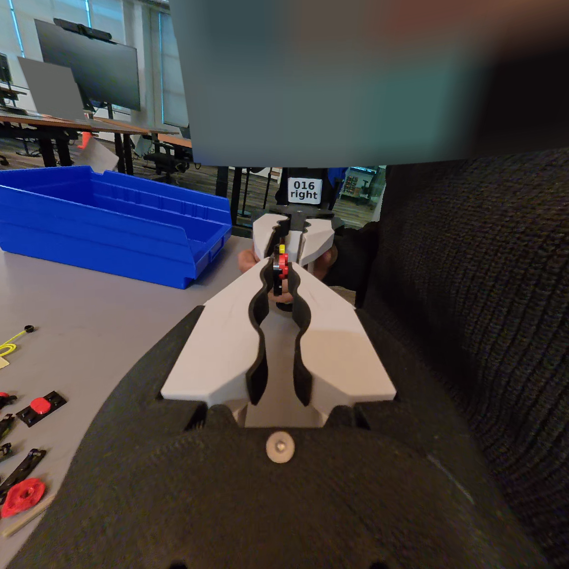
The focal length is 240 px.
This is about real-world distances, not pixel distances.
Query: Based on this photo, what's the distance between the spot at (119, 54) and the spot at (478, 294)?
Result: 624.5 cm
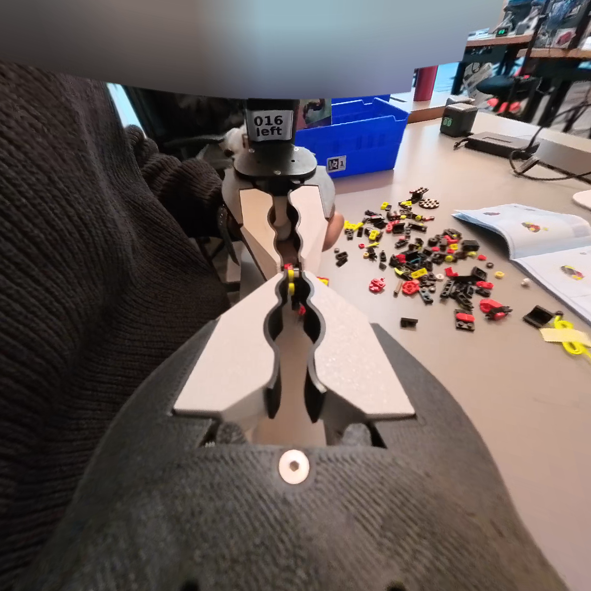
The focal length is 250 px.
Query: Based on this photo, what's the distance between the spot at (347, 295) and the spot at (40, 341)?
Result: 25.9 cm
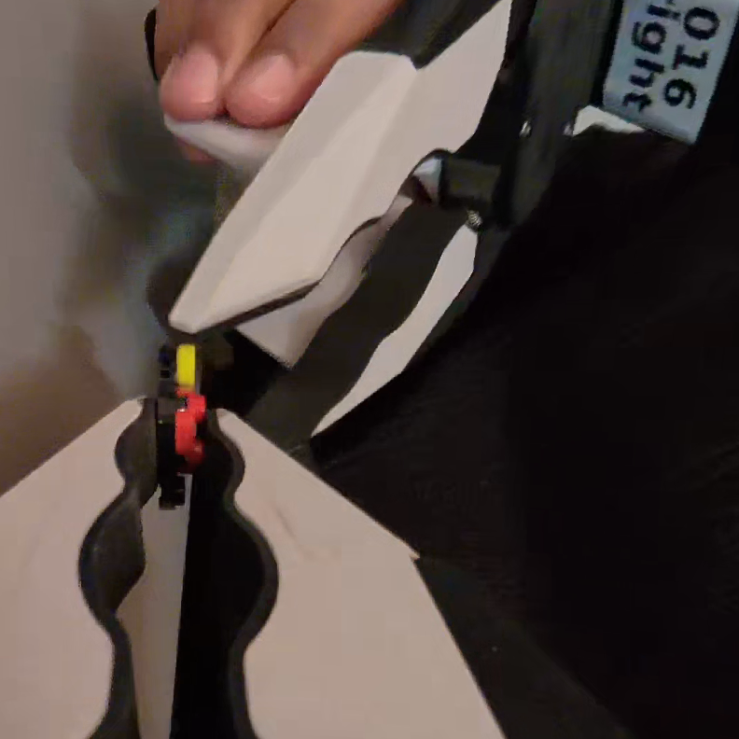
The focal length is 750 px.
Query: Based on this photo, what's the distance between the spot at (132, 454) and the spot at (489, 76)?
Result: 12.1 cm
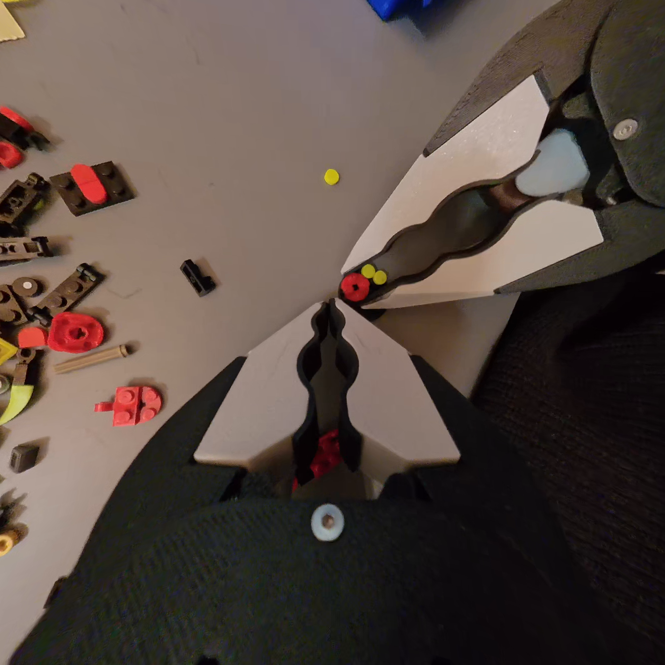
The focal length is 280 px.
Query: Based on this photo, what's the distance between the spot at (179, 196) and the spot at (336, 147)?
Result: 9.2 cm
